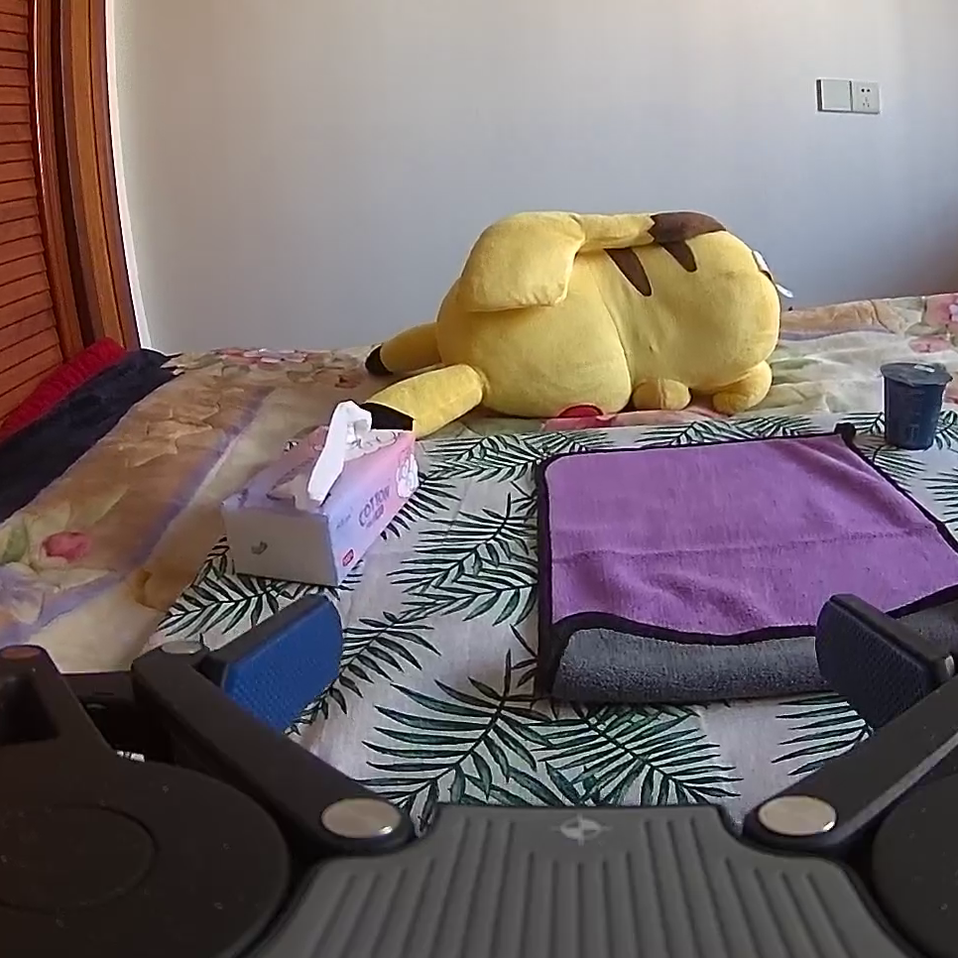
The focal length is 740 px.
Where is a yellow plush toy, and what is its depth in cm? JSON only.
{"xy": [608, 329], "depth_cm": 74.0}
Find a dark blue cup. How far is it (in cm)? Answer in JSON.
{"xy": [912, 406], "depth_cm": 58.1}
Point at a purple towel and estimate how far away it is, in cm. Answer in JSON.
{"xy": [737, 528], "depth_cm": 47.7}
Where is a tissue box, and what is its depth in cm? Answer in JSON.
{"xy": [325, 508], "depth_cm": 42.2}
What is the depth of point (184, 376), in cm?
83.1
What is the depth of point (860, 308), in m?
1.021
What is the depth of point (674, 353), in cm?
75.3
